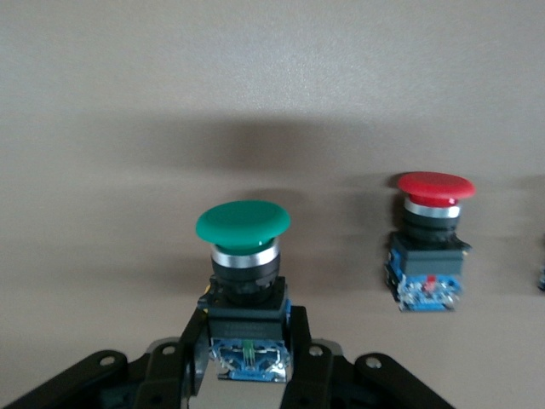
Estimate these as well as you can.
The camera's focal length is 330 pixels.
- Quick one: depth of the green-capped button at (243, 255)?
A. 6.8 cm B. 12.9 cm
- B. 12.9 cm
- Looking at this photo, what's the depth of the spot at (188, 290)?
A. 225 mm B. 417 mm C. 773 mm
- A. 225 mm
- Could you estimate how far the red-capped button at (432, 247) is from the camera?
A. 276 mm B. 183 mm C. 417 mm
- B. 183 mm
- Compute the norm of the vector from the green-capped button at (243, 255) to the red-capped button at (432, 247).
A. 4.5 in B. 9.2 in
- A. 4.5 in
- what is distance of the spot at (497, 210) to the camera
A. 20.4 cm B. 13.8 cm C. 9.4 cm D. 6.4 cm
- A. 20.4 cm
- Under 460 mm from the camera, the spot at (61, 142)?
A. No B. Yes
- B. Yes
